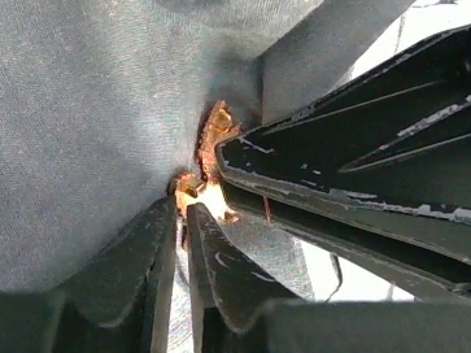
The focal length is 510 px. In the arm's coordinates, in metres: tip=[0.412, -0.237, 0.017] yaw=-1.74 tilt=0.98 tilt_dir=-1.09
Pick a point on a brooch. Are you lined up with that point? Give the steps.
Brooch: at (214, 131)
Where the gripper would land if lowered straight down: (177, 207)
Error right in the picture ≈ 0.017 m
Error up in the picture ≈ 0.020 m
Picture right, in the arm's axes = (cos(yaw), sin(yaw)) = (cos(-1.74), sin(-1.74)) = (-0.168, -0.986)
Picture up, in the arm's axes = (-sin(yaw), cos(yaw)) = (0.986, -0.168)
Move = error right * picture right + error up * picture up = 0.017 * (-0.168, -0.986) + 0.020 * (0.986, -0.168) = (0.017, -0.020) m
Target = tip + move = (0.412, -0.237) + (0.017, -0.020) = (0.429, -0.257) m
Distance to move = sqrt(0.017^2 + (-0.020)^2) = 0.026 m
Lined up (within 0.02 m)? 0.026 >= 0.02, so no
